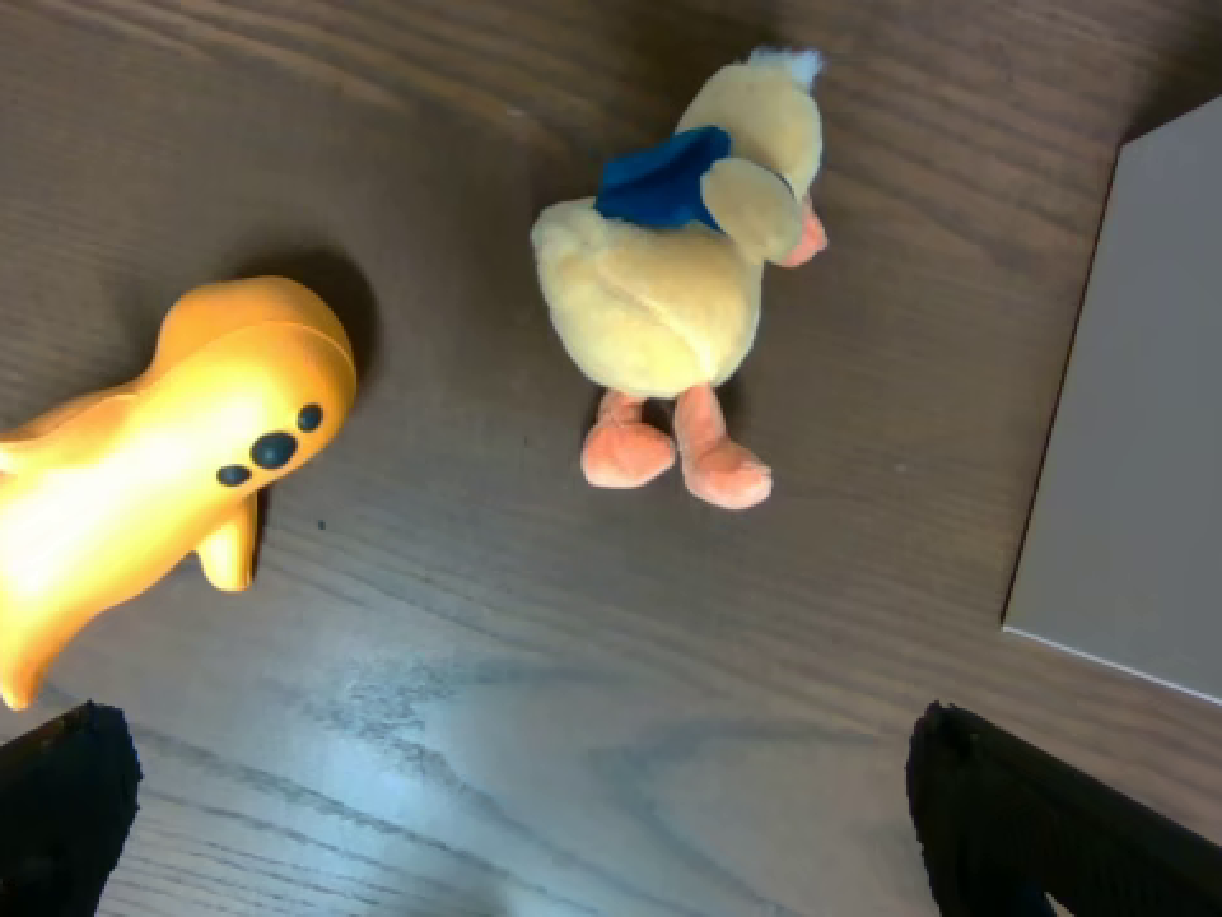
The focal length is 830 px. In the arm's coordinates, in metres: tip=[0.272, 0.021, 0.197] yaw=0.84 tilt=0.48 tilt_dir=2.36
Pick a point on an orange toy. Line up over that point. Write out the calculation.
Orange toy: at (113, 487)
Spot straight below the gripper: (494, 565)
Offset right in the image: about -0.110 m
Offset up in the image: about 0.029 m
Image right, in the arm's axes = (cos(yaw), sin(yaw)) = (cos(0.84), sin(0.84)) = (0.667, 0.745)
Image up, in the arm's axes = (-sin(yaw), cos(yaw)) = (-0.745, 0.667)
Move = offset right * image right + offset up * image up = -0.110 * (0.667, 0.745) + 0.029 * (-0.745, 0.667) = (-0.095, -0.063) m
Goal = tip + move = (0.272, 0.021) + (-0.095, -0.063) = (0.177, -0.042) m
Distance to move = sqrt((-0.095)^2 + (-0.063)^2) = 0.114 m
Already lined up (within 0.02 m)? 0.114 >= 0.02, so no
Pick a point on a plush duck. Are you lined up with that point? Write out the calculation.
Plush duck: at (655, 250)
Spot straight below the gripper: (494, 565)
Offset right in the image: about 0.047 m
Offset up in the image: about 0.099 m
Image right, in the arm's axes = (cos(yaw), sin(yaw)) = (cos(0.84), sin(0.84)) = (0.667, 0.745)
Image up, in the arm's axes = (-sin(yaw), cos(yaw)) = (-0.745, 0.667)
Move = offset right * image right + offset up * image up = 0.047 * (0.667, 0.745) + 0.099 * (-0.745, 0.667) = (-0.042, 0.101) m
Goal = tip + move = (0.272, 0.021) + (-0.042, 0.101) = (0.230, 0.122) m
Distance to move = sqrt((-0.042)^2 + 0.101^2) = 0.109 m
Lined up (within 0.02 m)? 0.109 >= 0.02, so no
